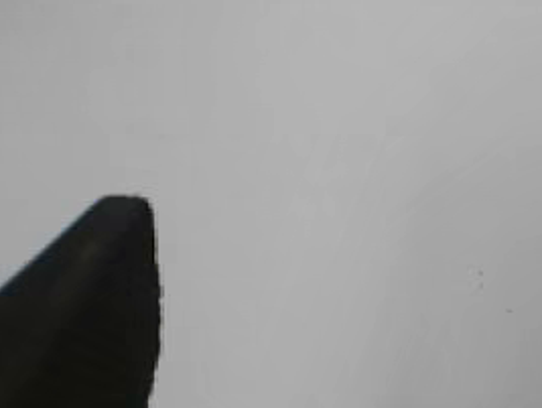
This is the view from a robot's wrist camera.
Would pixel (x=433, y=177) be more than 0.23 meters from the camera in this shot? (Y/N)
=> Y
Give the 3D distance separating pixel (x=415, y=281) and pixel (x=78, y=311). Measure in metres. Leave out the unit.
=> 0.262
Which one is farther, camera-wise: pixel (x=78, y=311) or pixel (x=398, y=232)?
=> pixel (x=398, y=232)
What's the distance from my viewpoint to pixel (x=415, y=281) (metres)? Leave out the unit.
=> 0.350
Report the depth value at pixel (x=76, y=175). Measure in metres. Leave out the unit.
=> 0.388
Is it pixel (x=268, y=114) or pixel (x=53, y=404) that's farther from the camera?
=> pixel (x=268, y=114)
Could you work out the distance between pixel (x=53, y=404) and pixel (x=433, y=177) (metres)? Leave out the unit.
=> 0.286
